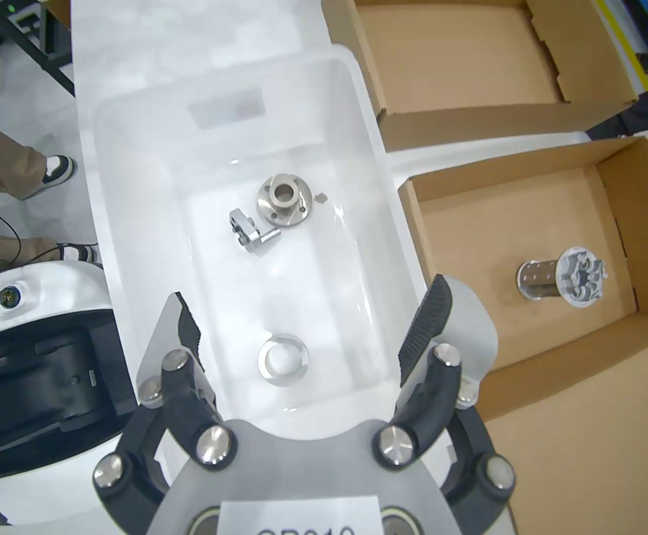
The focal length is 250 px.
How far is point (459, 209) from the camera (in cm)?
27.0
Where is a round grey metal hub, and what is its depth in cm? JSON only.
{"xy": [284, 199], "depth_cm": 25.4}
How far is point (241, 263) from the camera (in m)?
0.252
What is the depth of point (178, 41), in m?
0.271
